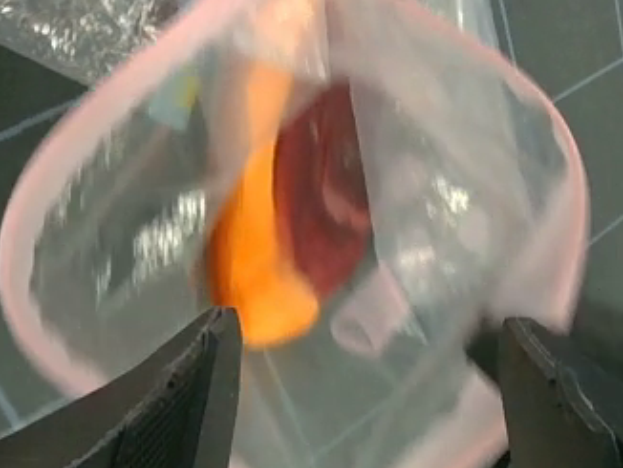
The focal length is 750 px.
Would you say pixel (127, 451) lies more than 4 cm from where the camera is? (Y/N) Y
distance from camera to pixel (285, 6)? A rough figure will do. Somewhere near 19 cm.
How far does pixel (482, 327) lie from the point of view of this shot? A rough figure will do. 16 cm from the camera.
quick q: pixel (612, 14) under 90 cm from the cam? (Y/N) Y
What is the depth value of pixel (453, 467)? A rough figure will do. It's about 19 cm away.
